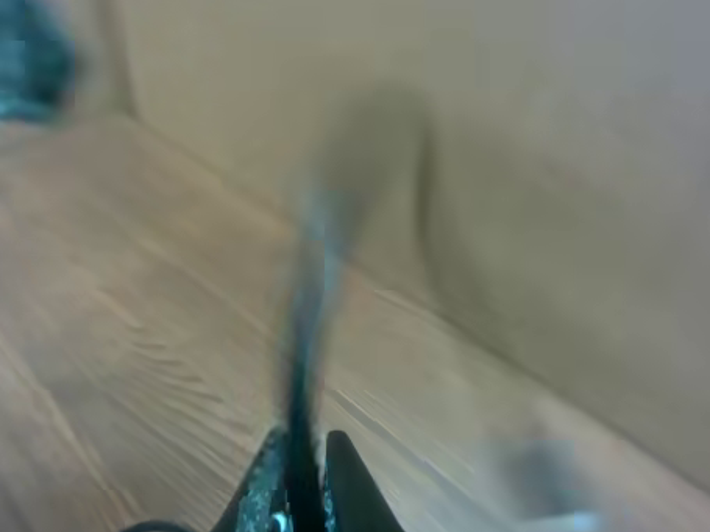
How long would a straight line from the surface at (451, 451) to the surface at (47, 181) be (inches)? 27.6 inches.
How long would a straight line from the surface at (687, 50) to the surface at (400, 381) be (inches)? 15.0 inches.
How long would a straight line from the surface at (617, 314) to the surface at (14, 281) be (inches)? 26.8 inches.
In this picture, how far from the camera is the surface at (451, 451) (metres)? 0.503 metres.
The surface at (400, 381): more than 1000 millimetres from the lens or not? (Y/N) N.
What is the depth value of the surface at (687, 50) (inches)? 13.4 inches.
